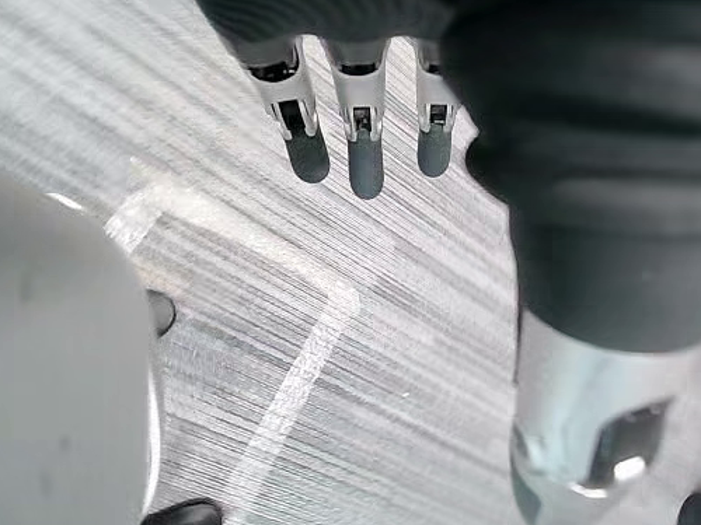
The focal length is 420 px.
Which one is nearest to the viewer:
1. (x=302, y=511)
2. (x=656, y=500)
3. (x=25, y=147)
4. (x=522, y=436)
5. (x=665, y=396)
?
(x=665, y=396)

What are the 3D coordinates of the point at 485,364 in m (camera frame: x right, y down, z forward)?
(0.220, 0.164, 0.675)

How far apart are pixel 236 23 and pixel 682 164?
0.246ft

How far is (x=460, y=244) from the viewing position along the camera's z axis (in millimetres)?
668

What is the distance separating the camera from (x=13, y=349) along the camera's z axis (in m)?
0.181

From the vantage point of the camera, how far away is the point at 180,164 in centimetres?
53.1

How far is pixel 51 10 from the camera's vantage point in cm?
49.4

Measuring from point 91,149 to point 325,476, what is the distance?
0.493 meters

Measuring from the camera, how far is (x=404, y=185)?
637 millimetres

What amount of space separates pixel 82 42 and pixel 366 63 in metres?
0.536

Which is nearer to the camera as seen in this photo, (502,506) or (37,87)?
(37,87)

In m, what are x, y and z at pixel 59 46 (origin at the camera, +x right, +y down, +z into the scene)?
(-0.324, -0.243, 0.496)

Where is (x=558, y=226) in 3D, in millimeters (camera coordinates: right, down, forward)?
(30, -5, 59)

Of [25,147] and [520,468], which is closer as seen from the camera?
[520,468]

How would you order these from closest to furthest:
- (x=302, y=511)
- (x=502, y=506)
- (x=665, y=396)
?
(x=665, y=396), (x=302, y=511), (x=502, y=506)

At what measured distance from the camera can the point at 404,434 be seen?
0.619m

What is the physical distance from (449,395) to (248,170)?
1.445 feet

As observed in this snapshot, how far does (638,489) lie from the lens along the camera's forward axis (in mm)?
791

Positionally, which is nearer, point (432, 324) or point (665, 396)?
point (665, 396)

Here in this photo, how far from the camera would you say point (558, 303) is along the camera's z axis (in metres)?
0.065

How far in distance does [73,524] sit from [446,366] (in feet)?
1.744

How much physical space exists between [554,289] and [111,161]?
0.550 meters

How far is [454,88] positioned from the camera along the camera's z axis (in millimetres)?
61
